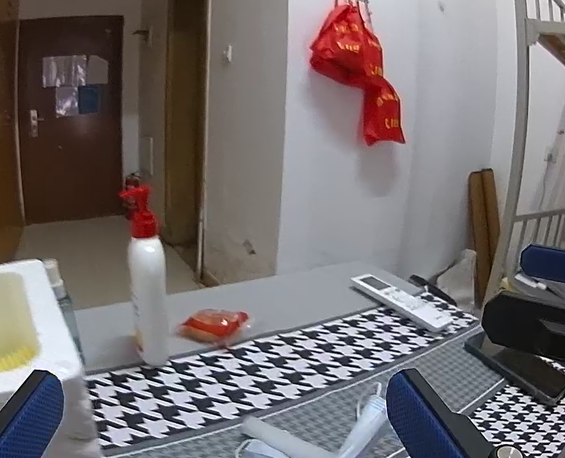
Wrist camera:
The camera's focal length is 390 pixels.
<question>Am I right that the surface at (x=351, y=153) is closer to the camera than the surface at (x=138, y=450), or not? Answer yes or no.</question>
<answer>No.</answer>
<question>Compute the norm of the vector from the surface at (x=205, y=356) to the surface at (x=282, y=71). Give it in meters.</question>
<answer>1.3</answer>
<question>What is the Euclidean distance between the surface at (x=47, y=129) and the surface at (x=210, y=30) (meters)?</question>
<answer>2.2</answer>
